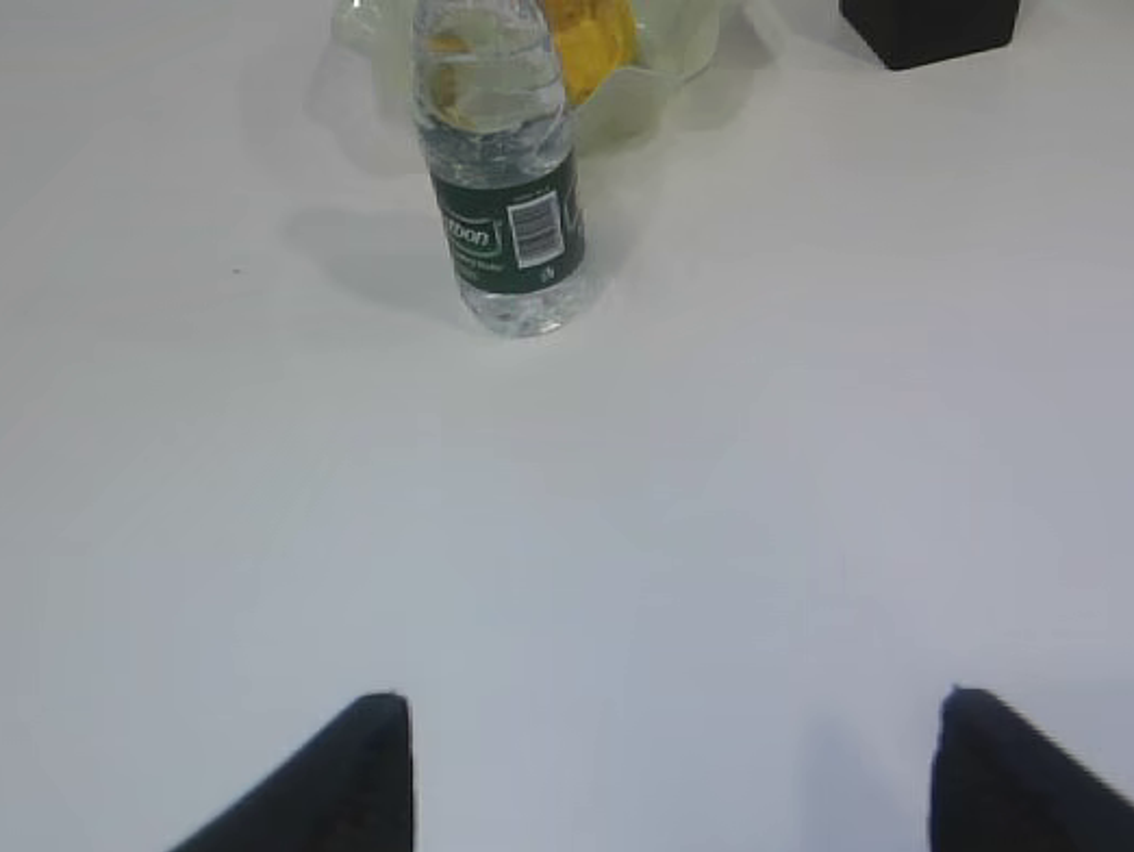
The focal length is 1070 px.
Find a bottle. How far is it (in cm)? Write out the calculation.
Position in the image: (492, 107)
Edges: (430, 172), (573, 158)
Span in the image = √((573 - 430)² + (172 - 158)²) = 144 px
True span ≈ 5.6 cm
Depth = focal length · true span / span in the image = 1070 · 5.6 / 144 = 41.6 cm
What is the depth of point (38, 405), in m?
0.468
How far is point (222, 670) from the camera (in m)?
0.383
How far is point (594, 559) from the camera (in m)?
0.402
